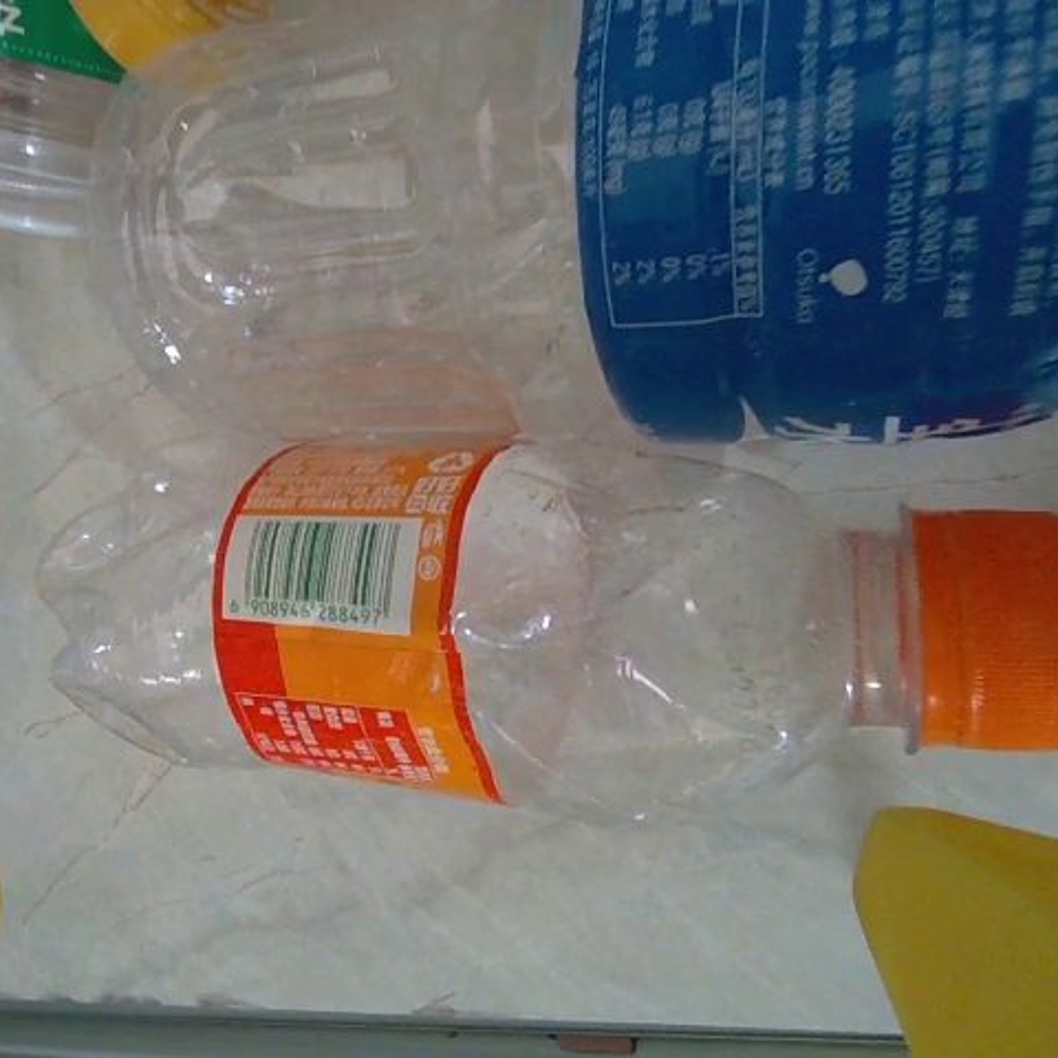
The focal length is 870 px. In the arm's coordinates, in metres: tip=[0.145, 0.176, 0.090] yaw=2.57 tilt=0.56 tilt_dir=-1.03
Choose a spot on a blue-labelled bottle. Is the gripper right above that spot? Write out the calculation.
Blue-labelled bottle: pixel (838, 221)
Where the gripper would land: (523, 750)
Error right in the image ≈ 0.034 m
Error up in the image ≈ 0.064 m
Image right, in the arm's axes = (cos(yaw), sin(yaw)) = (cos(2.57), sin(2.57)) = (-0.841, 0.541)
Image up, in the arm's axes = (-sin(yaw), cos(yaw)) = (-0.541, -0.841)
Move = error right × image right + error up × image up = 0.034 × (-0.841, 0.541) + 0.064 × (-0.541, -0.841) = (-0.063, -0.035) m
Goal = tip + move = (0.145, 0.176) + (-0.063, -0.035) = (0.082, 0.141) m
Distance to move = √((-0.063)² + (-0.035)²) = 0.072 m
Lined up (within 0.02 m)? 0.072 ≥ 0.02, so no
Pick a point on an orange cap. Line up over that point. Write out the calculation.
Orange cap: pixel (1001, 631)
Where the gripper would land: (523, 750)
Error right in the image ≈ 0.053 m
Error up in the image ≈ 0.022 m
Image right, in the arm's axes = (cos(yaw), sin(yaw)) = (cos(2.57), sin(2.57)) = (-0.841, 0.541)
Image up, in the arm's axes = (-sin(yaw), cos(yaw)) = (-0.541, -0.841)
Move = error right × image right + error up × image up = 0.053 × (-0.841, 0.541) + 0.022 × (-0.541, -0.841) = (-0.056, 0.010) m
Goal = tip + move = (0.145, 0.176) + (-0.056, 0.010) = (0.089, 0.186) m
Distance to move = √((-0.056)² + 0.010²) = 0.057 m
Lined up to begin with (within 0.02 m)? 0.057 ≥ 0.02, so no
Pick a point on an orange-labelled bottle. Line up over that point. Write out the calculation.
Orange-labelled bottle: pixel (554, 631)
Where the gripper would land: (523, 750)
Error right in the image ≈ 0.004 m
Error up in the image ≈ 0.018 m
Image right, in the arm's axes = (cos(yaw), sin(yaw)) = (cos(2.57), sin(2.57)) = (-0.841, 0.541)
Image up, in the arm's axes = (-sin(yaw), cos(yaw)) = (-0.541, -0.841)
Move = error right × image right + error up × image up = 0.004 × (-0.841, 0.541) + 0.018 × (-0.541, -0.841) = (-0.013, -0.013) m
Goal = tip + move = (0.145, 0.176) + (-0.013, -0.013) = (0.132, 0.163) m
Distance to move = √((-0.013)² + (-0.013)²) = 0.018 m
Lined up to begin with (within 0.02 m)? 0.018 < 0.02, so yes
